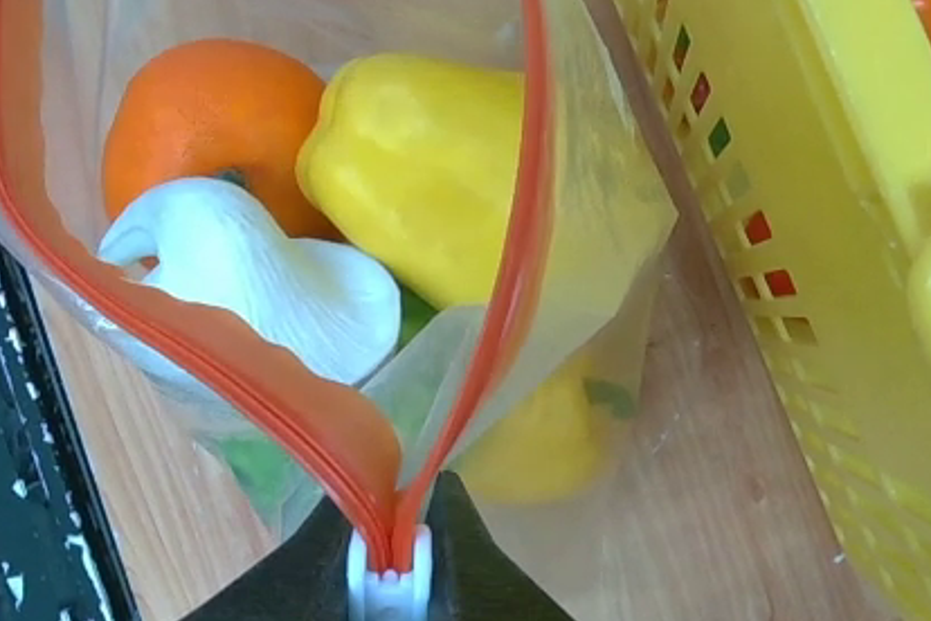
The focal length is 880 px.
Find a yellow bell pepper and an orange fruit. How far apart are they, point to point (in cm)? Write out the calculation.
Yellow bell pepper: pixel (410, 151), depth ≈ 21.5 cm
Orange fruit: pixel (214, 106), depth ≈ 24.4 cm
Offset across the image ≈ 5.9 cm
Depth offset = 24.4 − 21.5 = 2.9 cm
Distance = √(offset across the image² + depth offset²) = √(5.9² + 2.9²) = 6.6 cm
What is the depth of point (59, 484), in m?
0.378
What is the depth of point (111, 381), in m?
0.374
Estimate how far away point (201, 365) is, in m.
0.114
